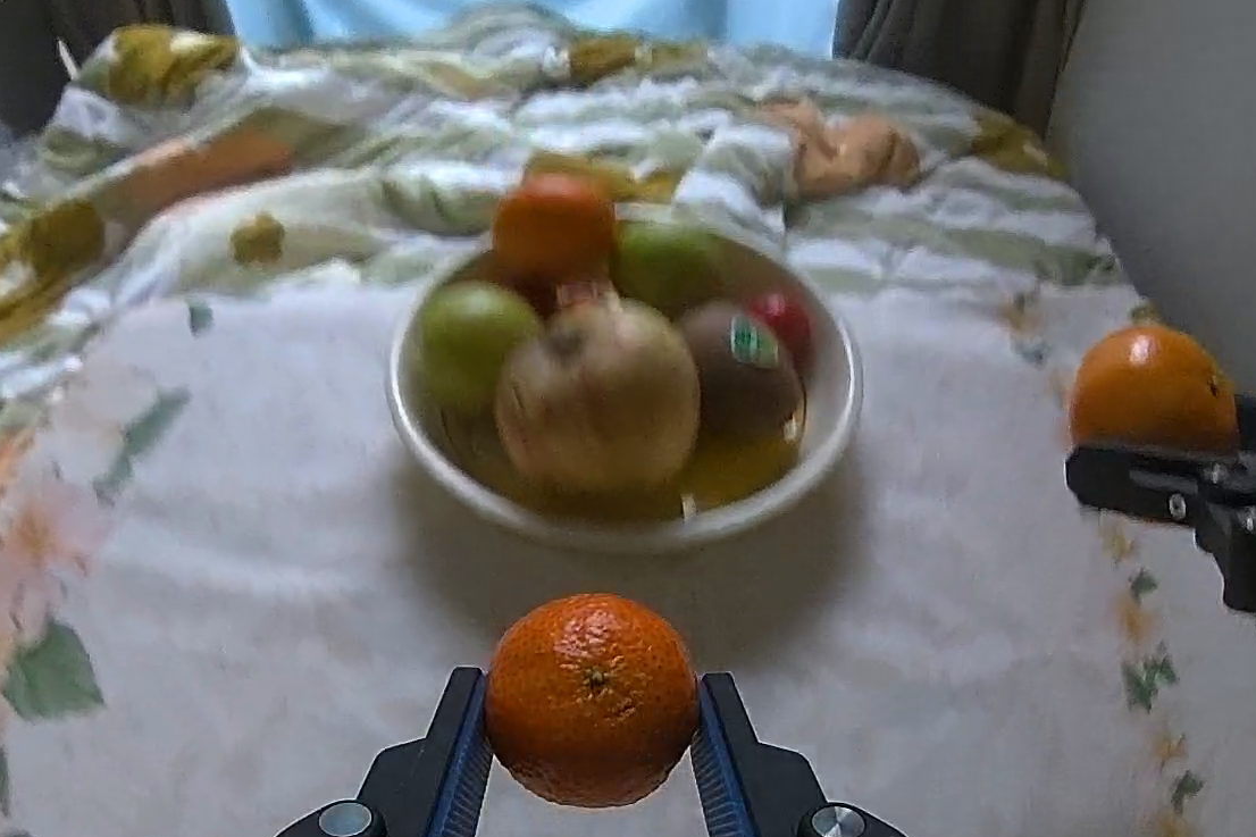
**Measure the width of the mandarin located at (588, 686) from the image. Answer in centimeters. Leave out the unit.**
3.3

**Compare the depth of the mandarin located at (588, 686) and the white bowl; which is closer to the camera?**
mandarin

